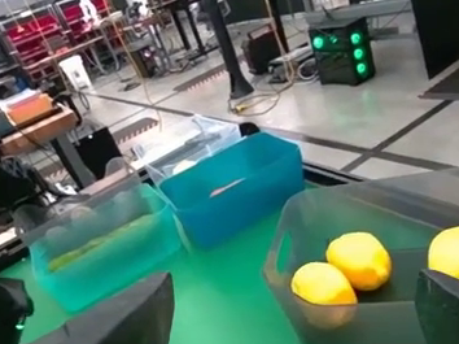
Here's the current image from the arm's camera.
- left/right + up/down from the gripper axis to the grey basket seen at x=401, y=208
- 5.6 inches right, then 3.4 inches down
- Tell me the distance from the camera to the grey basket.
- About 17.4 inches
